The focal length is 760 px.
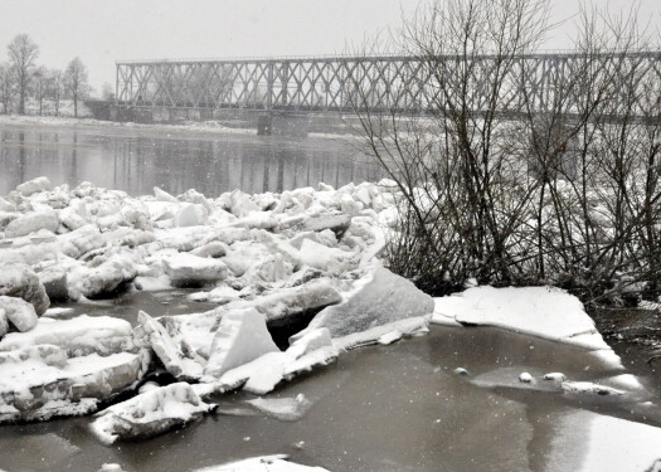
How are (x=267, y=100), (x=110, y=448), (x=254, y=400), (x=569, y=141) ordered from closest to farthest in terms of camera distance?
(x=110, y=448) < (x=254, y=400) < (x=569, y=141) < (x=267, y=100)

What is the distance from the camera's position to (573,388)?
517cm

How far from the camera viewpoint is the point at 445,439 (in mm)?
4303

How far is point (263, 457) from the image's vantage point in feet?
13.0

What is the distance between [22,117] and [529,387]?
68.2 meters

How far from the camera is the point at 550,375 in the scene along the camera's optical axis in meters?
5.37

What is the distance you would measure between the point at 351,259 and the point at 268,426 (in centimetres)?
418

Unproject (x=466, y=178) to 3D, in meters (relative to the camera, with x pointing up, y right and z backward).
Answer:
(0.56, 1.30, -7.30)

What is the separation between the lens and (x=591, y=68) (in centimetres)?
715

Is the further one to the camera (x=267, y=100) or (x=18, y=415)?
(x=267, y=100)

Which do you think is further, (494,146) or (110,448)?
(494,146)

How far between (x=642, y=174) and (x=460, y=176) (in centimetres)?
182

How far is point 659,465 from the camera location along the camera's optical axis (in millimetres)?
3954

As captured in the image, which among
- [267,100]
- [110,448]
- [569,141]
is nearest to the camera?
[110,448]

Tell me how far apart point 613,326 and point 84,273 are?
4798mm

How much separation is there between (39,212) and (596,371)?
7.44 meters

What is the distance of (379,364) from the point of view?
562cm

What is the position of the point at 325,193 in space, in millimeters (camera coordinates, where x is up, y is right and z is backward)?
(826, -98, -14672)

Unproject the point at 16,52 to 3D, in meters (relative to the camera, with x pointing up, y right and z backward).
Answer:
(18.35, -31.32, -76.09)

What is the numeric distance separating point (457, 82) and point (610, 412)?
11.5ft

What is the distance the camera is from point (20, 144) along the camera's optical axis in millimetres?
32086

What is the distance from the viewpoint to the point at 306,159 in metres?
35.7
